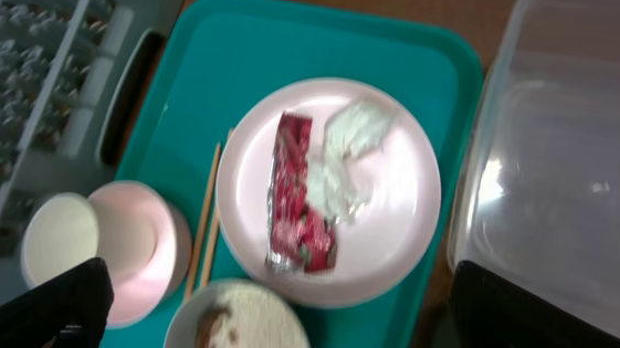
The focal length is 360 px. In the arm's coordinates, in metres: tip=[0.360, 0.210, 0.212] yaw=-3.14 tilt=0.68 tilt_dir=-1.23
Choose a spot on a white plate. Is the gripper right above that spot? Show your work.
White plate: pixel (384, 243)
Going straight down, the gripper lands at: (345, 242)
Error right in the picture ~ 0.031 m
Error up in the picture ~ 0.000 m
Picture right, in the arm's axes = (cos(yaw), sin(yaw)) = (cos(-3.14), sin(-3.14)) = (-1.000, -0.002)
Picture up, in the arm's axes = (-sin(yaw), cos(yaw)) = (0.002, -1.000)
Move = error right * picture right + error up * picture up = 0.031 * (-1.000, -0.002) + 0.000 * (0.002, -1.000) = (-0.031, 0.000) m
Goal = tip + move = (0.360, 0.210) + (-0.031, 0.000) = (0.329, 0.210) m
Distance to move = sqrt((-0.031)**2 + 0.000**2) = 0.031 m
Lined up (within 0.02 m)? 0.031 >= 0.02, so no
